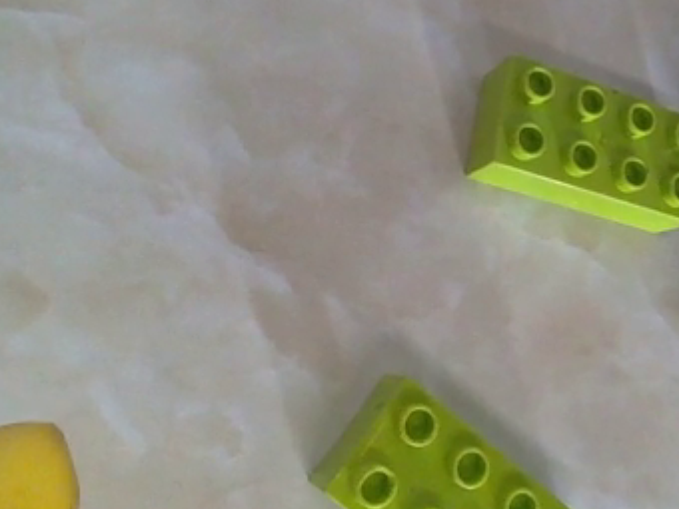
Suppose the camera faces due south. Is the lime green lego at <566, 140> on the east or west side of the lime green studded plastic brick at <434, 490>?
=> west
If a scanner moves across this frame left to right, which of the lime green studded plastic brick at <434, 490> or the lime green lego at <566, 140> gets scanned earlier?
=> the lime green studded plastic brick
